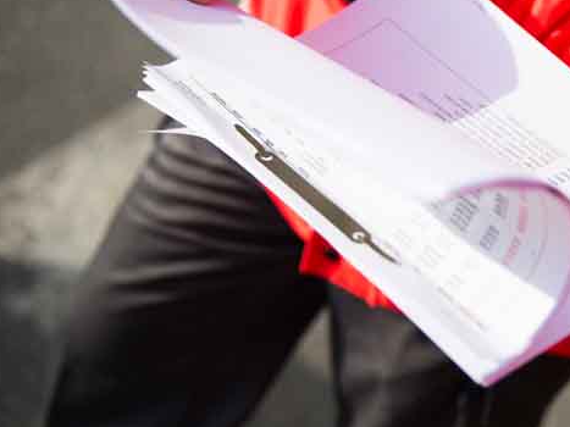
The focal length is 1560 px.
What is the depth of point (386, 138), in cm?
84.2
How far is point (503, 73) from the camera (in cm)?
105.2
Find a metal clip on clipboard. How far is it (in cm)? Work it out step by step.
Location: (315, 197)
Edges: (236, 129), (398, 264)
Size in the image = sqrt((398 - 236)**2 + (264 - 129)**2) = 211 px
Real size ~ 12.5 cm
Depth = focal length * real size / size in the image = 1560 * 12.5 / 211 = 92.4 cm
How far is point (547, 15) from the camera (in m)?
1.116
